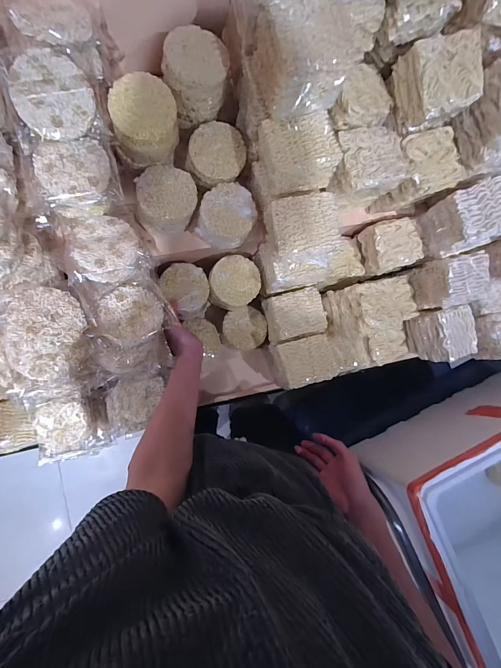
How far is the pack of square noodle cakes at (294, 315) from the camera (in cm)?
77.5
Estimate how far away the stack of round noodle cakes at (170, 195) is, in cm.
65.1
